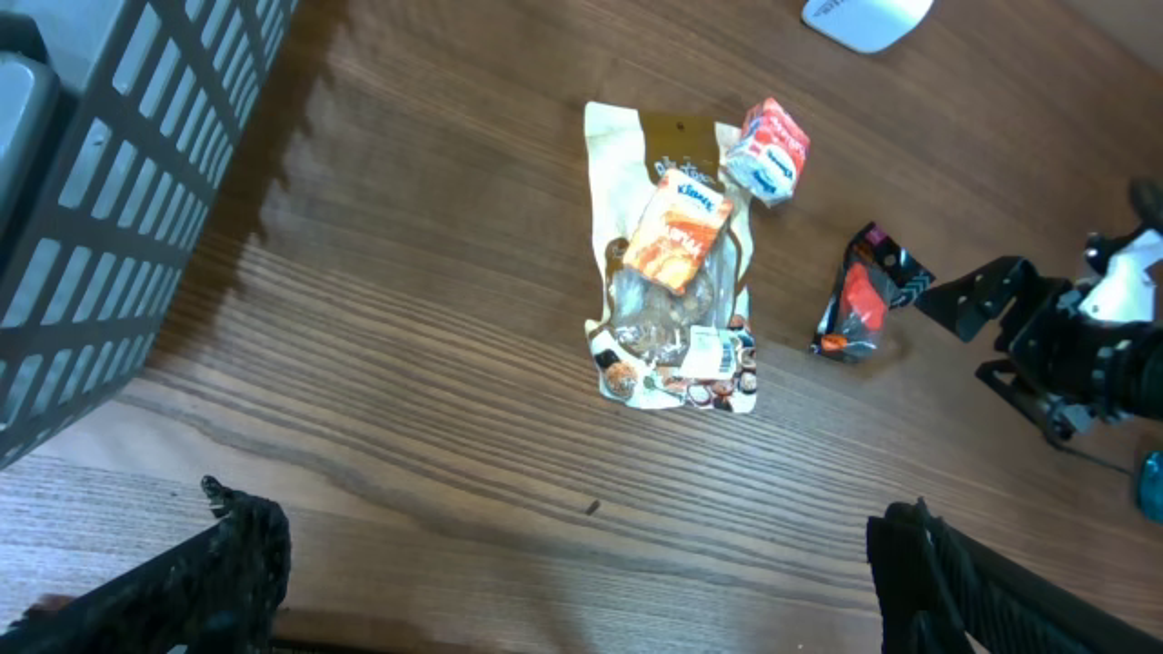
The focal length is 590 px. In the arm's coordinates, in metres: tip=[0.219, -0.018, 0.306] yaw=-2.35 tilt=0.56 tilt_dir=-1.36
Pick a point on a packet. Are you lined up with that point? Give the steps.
Packet: at (673, 344)
Spot straight below the gripper: (428, 379)
Offset right in the image: about 0.173 m
Offset up in the image: about 0.024 m
Image right, in the arm's axes = (cos(yaw), sin(yaw)) = (cos(-2.35), sin(-2.35)) = (-0.703, -0.711)
Image up, in the arm's axes = (-sin(yaw), cos(yaw)) = (0.711, -0.703)
Move = offset right * image right + offset up * image up = 0.173 * (-0.703, -0.711) + 0.024 * (0.711, -0.703) = (-0.105, -0.140) m
Goal = tip + move = (0.219, -0.018) + (-0.105, -0.140) = (0.114, -0.158) m
Length of the move = sqrt((-0.105)^2 + (-0.140)^2) = 0.175 m
Lined up (within 0.02 m)? 0.175 >= 0.02, so no
